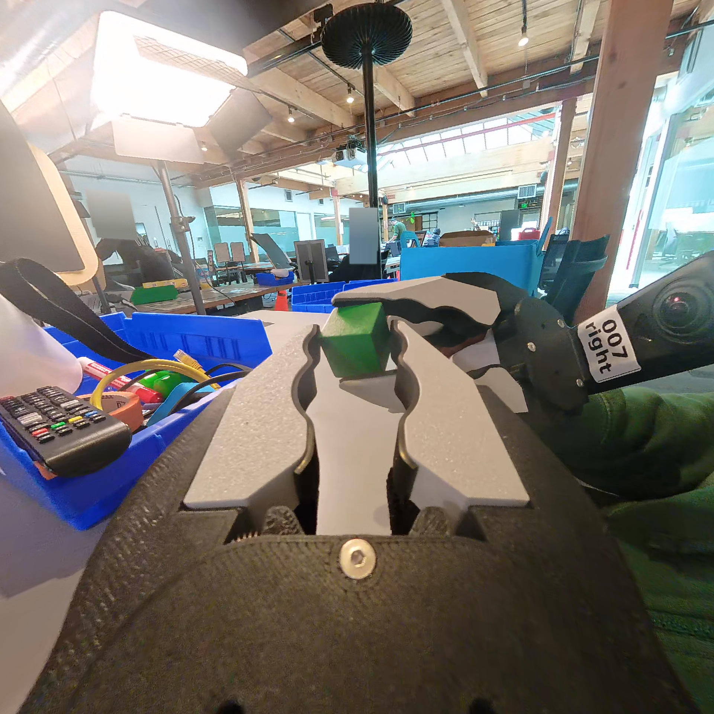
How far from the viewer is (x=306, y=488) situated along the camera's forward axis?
0.074 metres

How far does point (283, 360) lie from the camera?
0.346 feet

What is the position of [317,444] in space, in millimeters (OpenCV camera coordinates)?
(-37, 82, 280)

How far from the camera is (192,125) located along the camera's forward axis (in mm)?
702

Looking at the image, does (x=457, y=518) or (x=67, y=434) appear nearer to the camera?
(x=457, y=518)

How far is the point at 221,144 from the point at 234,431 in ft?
2.911

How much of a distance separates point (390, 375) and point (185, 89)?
29.41 inches

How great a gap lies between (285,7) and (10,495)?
9.196 ft

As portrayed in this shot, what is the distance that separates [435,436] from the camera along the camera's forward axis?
0.077 meters

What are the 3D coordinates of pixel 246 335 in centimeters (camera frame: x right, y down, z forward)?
(-12.8, -2.4, 34.8)

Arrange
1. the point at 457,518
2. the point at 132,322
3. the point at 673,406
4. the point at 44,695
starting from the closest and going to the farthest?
1. the point at 44,695
2. the point at 457,518
3. the point at 673,406
4. the point at 132,322

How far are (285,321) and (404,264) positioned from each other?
1.452 ft

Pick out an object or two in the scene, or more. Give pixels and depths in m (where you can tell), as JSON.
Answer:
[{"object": "orange tape roll", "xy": [120, 405]}, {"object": "blue bin", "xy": [200, 339], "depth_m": 0.384}, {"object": "green sleeve", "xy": [637, 444], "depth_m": 0.215}, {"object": "yellow cable", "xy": [154, 365]}, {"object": "grey table", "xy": [23, 541], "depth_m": 0.205}, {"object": "black remote", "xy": [58, 424], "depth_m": 0.203}]

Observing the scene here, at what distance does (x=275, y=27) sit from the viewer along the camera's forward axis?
1906mm

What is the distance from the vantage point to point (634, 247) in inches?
172.68

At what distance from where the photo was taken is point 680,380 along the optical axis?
61.87 inches

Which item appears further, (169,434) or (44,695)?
(169,434)

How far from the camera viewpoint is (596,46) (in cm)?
391.5
